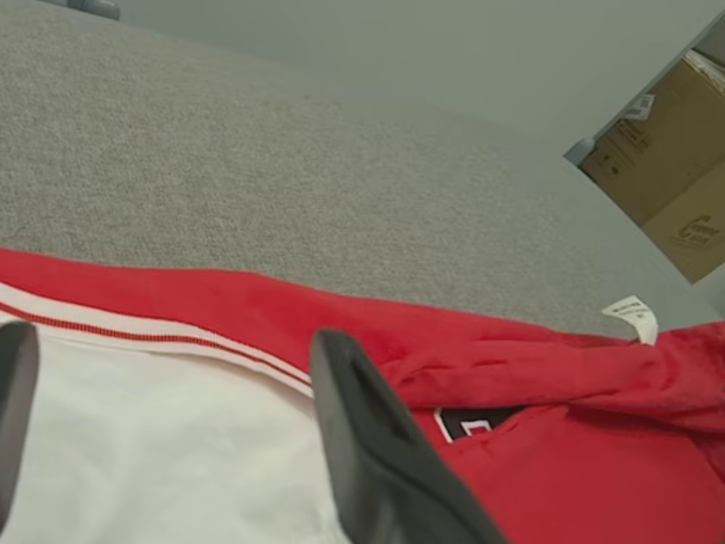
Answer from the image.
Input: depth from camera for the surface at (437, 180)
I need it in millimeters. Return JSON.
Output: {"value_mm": 452}
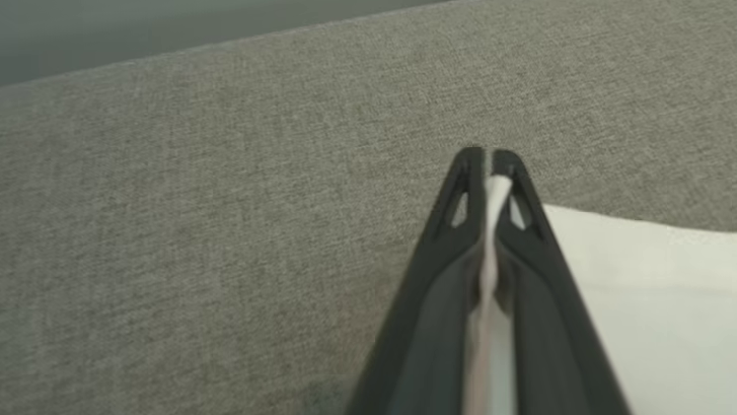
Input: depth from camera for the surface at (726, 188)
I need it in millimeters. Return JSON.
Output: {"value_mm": 147}
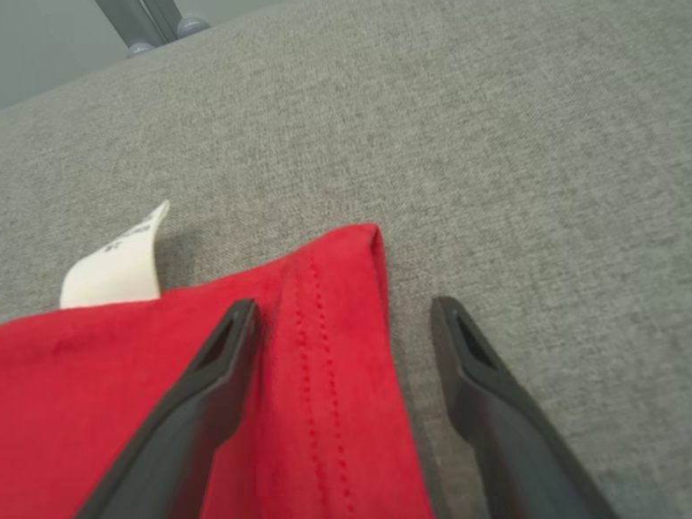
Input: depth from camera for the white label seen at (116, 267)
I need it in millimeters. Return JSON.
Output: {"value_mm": 114}
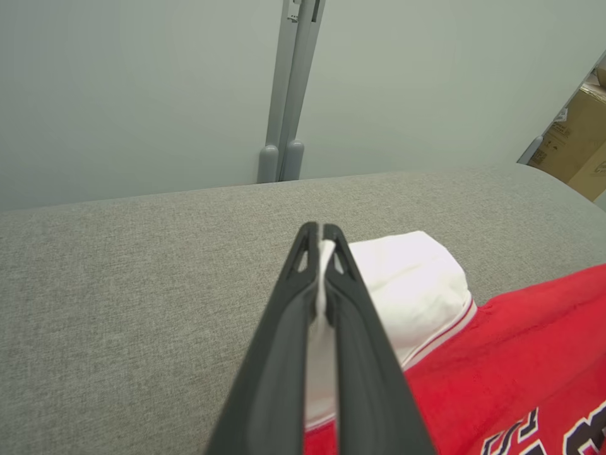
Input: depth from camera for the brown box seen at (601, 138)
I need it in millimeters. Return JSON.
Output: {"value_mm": 840}
